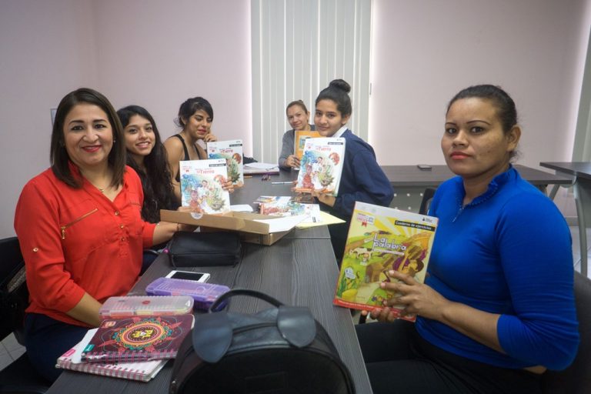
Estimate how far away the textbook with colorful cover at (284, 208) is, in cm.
208.6
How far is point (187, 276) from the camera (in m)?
1.29
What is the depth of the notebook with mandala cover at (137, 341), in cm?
88.8
